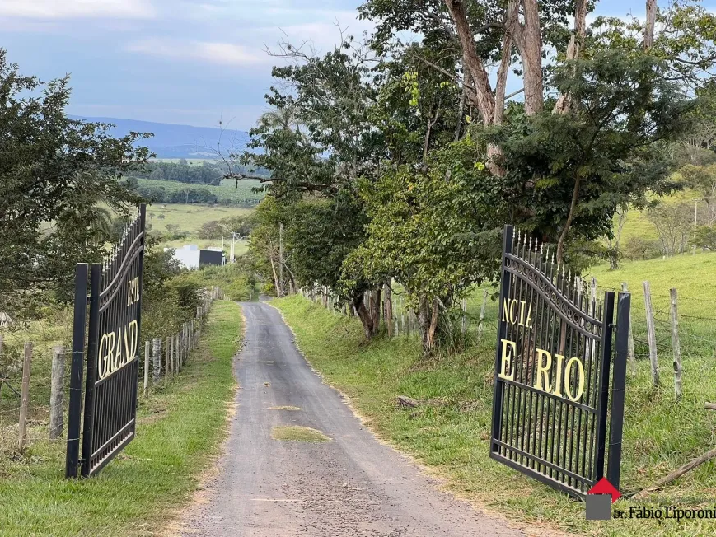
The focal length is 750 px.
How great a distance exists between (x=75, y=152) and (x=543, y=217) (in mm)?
13302

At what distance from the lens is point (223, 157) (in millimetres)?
23076

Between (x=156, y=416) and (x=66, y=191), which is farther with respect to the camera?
(x=66, y=191)

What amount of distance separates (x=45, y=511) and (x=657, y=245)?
63506 millimetres

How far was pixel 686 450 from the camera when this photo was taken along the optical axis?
856cm

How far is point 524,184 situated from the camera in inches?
596

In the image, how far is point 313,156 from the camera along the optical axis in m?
24.5

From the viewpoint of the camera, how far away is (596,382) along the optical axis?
7.60m

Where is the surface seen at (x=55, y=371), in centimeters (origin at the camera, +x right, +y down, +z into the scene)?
(-404, 137, 1001)

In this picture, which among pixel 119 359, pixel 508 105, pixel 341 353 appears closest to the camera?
pixel 119 359

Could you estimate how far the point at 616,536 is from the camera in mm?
6509

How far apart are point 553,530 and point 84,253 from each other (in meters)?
16.9

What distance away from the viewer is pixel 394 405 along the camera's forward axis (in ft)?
54.3

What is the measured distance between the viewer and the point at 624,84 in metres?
12.0

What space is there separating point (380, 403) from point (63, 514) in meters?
11.6

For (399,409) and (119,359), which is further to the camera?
(399,409)

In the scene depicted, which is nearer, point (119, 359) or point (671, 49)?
point (119, 359)

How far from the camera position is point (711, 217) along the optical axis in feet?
185

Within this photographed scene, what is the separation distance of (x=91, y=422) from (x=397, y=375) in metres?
13.8

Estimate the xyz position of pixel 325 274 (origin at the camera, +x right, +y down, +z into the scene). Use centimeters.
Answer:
(-121, 23, 2830)

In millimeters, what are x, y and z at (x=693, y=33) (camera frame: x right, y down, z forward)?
(6778, -4755, 15152)

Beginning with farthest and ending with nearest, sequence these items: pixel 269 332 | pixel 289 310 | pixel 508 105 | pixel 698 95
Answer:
pixel 289 310 > pixel 269 332 > pixel 508 105 > pixel 698 95

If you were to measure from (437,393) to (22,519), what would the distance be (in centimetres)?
1147
